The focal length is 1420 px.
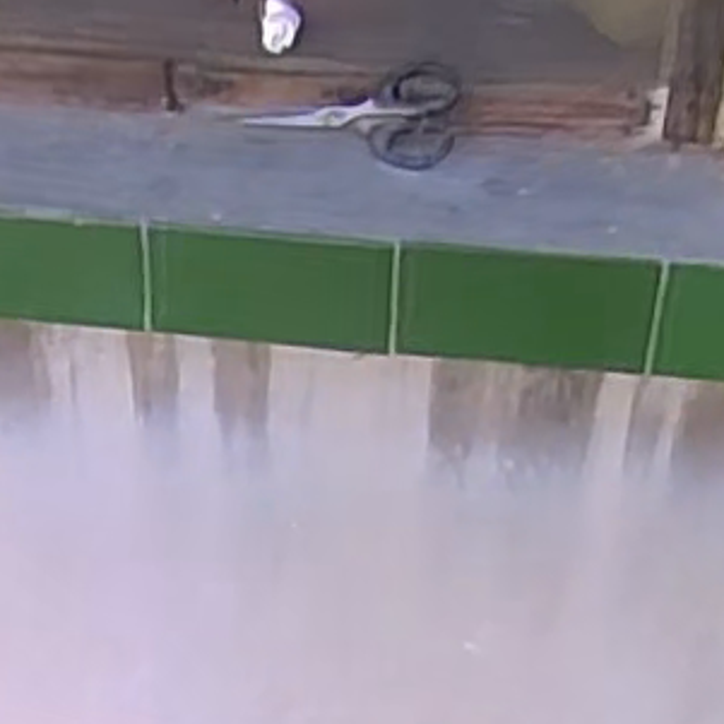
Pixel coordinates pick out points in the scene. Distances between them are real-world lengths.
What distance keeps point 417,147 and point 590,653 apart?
0.425 meters

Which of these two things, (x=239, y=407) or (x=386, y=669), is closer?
(x=239, y=407)

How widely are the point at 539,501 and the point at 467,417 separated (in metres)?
0.089

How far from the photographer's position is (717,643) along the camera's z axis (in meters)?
1.086

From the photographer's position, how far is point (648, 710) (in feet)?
3.724

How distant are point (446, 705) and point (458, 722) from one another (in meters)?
0.022

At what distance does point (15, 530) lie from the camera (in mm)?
1112

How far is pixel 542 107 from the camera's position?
941mm

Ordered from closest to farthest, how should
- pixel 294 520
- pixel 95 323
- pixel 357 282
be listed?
1. pixel 357 282
2. pixel 95 323
3. pixel 294 520

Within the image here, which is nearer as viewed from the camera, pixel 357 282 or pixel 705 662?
pixel 357 282

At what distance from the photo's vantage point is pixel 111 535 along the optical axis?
1.095m

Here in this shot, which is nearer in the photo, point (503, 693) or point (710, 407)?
point (710, 407)

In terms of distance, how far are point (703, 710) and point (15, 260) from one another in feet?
2.087

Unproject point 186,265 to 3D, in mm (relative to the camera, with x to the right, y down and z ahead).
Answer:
(-106, -58, 860)

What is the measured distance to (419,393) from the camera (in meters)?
0.966

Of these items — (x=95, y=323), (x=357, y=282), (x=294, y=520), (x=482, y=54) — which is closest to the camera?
(x=357, y=282)

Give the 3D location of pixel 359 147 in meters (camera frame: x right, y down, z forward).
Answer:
(-0.002, -0.137, 0.923)

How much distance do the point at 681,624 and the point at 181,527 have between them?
38.5 cm

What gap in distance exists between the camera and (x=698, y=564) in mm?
1044

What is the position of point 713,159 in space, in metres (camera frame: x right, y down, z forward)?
(0.222, -0.127, 0.921)

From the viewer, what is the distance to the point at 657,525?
1.017 m

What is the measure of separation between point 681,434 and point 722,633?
201 mm

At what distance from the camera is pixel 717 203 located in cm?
88.0
